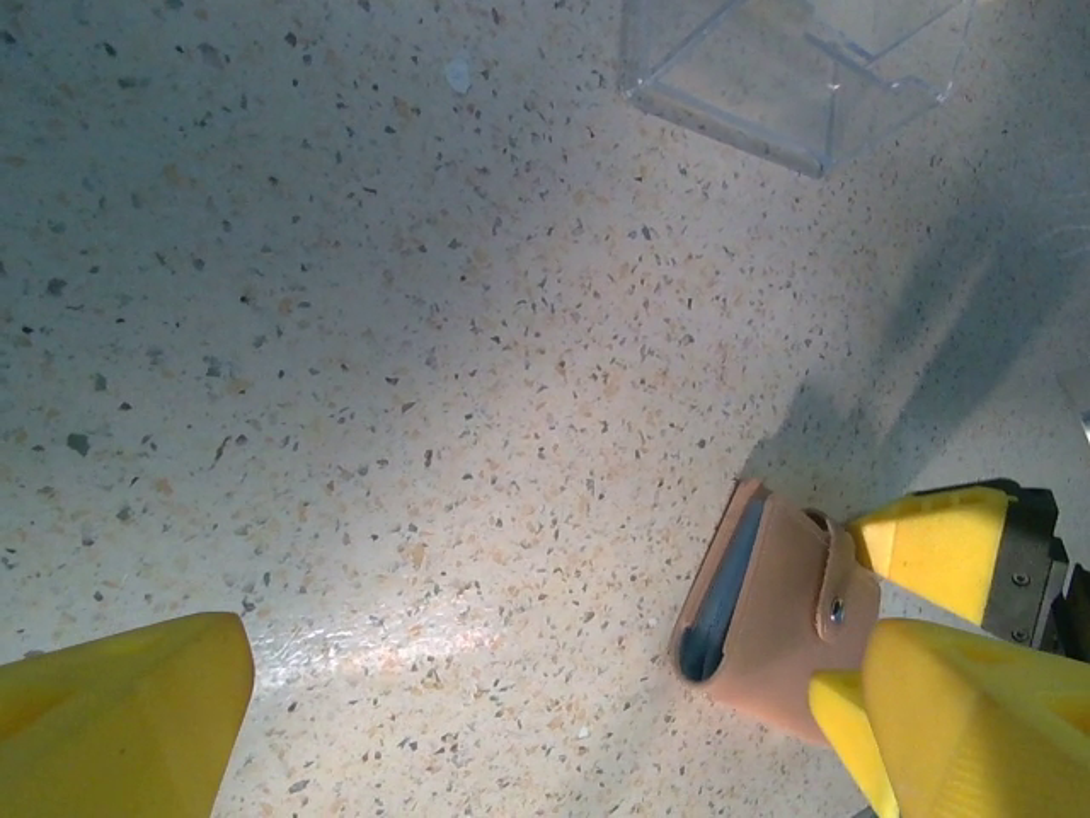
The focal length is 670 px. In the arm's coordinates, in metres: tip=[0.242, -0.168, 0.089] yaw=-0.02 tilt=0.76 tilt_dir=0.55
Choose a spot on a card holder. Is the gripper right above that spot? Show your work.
Card holder: pixel (780, 604)
Where the gripper would land: (343, 529)
Gap right in the picture ≈ 0.150 m
Gap up in the picture ≈ -0.048 m
Picture right, in the arm's axes = (cos(yaw), sin(yaw)) = (cos(-0.02), sin(-0.02)) = (1.000, -0.020)
Picture up, in the arm's axes = (-sin(yaw), cos(yaw)) = (0.020, 1.000)
Move = gap right × picture right + gap up × picture up = 0.150 × (1.000, -0.020) + (-0.048) × (0.020, 1.000) = (0.149, -0.051) m
New position = tip + move = (0.242, -0.168) + (0.149, -0.051) = (0.391, -0.219) m
Length of the move = √(0.149² + (-0.051)²) = 0.157 m
Lined up (within 0.02 m)? 0.157 ≥ 0.02, so no
